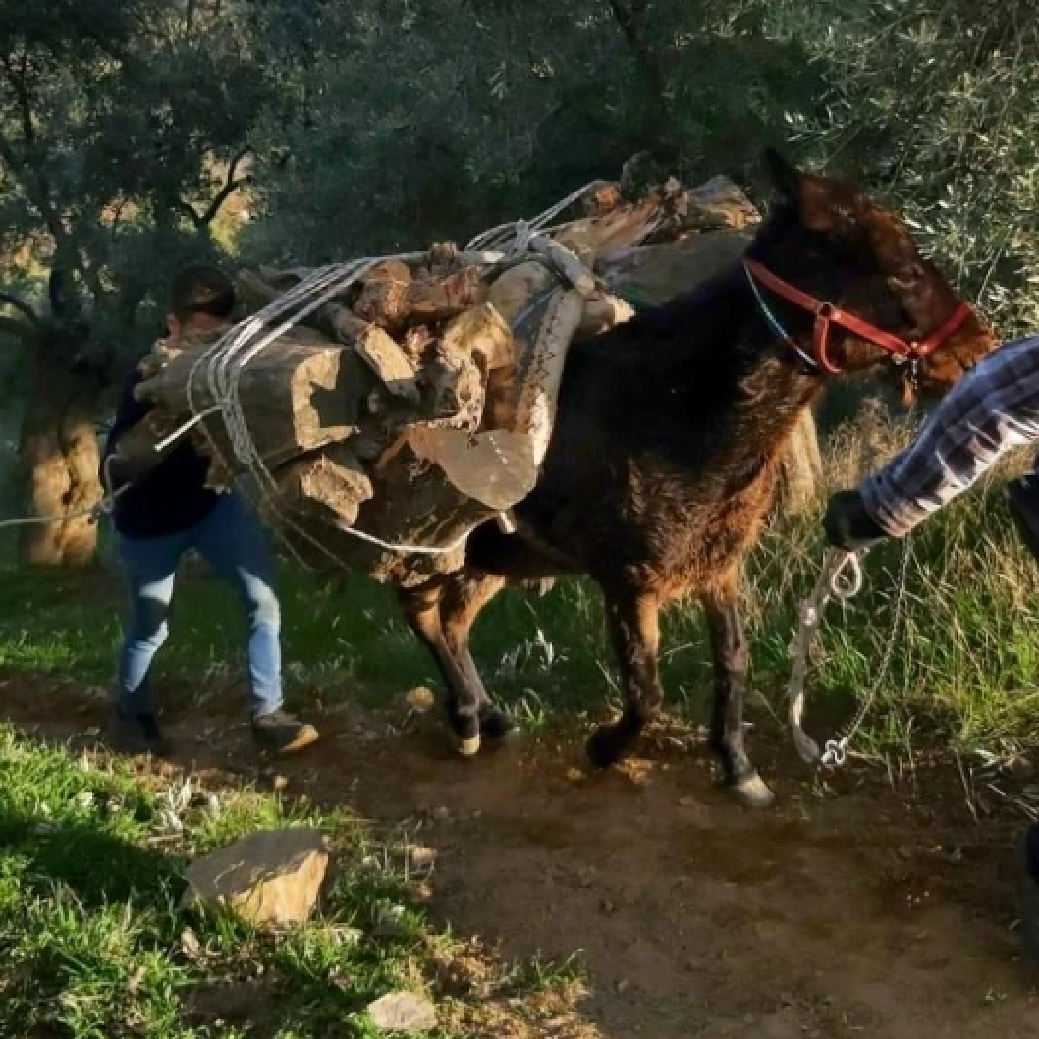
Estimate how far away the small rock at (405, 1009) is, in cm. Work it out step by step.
Edge pixels: (363, 1011), (436, 1011)
True size ≈ 23.2 cm
Size in pixels = 436 - 363 = 73 px
Focal length ≈ 1340 px
Depth = focal length × true size / size in pixels = 1340 × 23.2 / 73 = 425.9 cm
